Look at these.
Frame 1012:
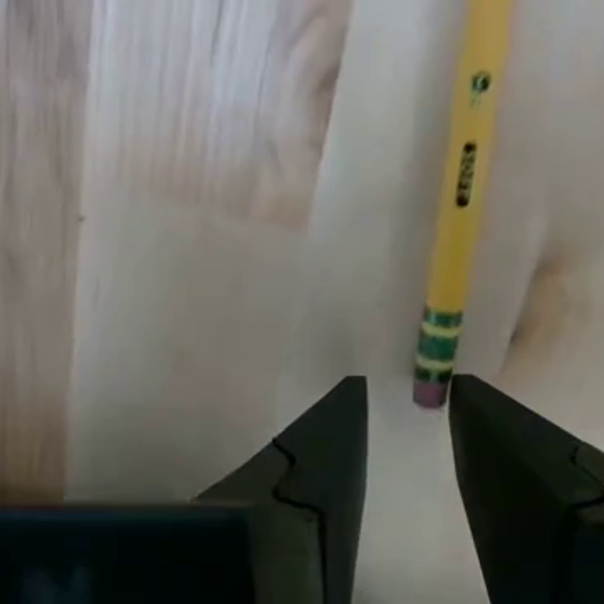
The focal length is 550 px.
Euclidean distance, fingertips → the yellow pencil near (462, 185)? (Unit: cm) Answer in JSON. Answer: {"estimate_cm": 4.3}
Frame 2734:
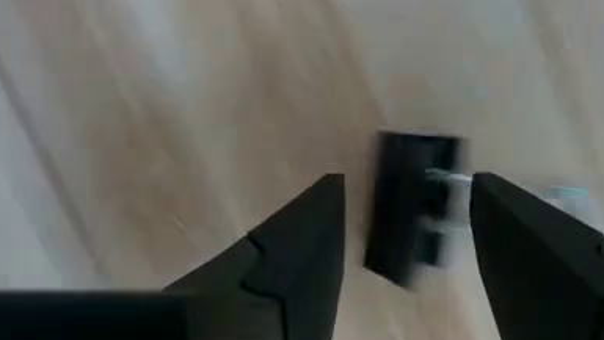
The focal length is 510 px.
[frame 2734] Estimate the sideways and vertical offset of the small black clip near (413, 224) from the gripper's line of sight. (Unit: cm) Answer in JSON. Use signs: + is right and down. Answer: {"right_cm": 0.1, "down_cm": 1.1}
